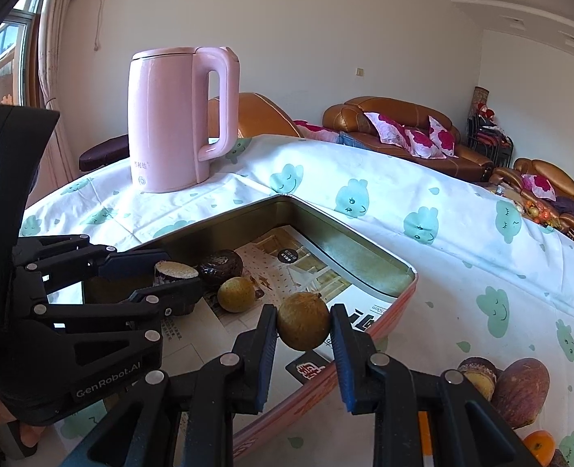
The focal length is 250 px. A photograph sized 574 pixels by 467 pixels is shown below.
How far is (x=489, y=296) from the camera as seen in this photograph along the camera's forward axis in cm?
18.7

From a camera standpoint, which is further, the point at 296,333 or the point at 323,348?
the point at 323,348

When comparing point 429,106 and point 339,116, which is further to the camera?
point 429,106

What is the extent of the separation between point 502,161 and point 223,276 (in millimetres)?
4001

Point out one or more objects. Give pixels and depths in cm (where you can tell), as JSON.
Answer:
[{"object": "orange", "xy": [539, 447]}, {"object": "halved dark fruit", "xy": [476, 376], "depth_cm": 10.0}, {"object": "reddish-purple fruit", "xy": [520, 390]}, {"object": "yellow-brown round fruit", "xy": [302, 322], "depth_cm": 10.3}]

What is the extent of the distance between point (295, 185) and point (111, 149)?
5.381 ft

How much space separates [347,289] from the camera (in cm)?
19.8

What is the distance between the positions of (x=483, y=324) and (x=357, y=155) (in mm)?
258

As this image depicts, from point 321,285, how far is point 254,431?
0.136m

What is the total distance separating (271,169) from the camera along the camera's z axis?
13.85 inches

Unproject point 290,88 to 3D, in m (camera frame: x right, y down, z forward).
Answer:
(0.017, -1.336, 2.028)

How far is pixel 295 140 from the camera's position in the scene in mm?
364

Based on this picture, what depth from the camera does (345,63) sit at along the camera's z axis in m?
2.036

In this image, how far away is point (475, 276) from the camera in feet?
0.686

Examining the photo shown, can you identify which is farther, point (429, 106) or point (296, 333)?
point (429, 106)

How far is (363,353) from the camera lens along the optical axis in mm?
78

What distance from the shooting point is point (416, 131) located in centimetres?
213.4

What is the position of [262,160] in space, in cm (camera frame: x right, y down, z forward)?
(-3.6, -10.8, 36.0)
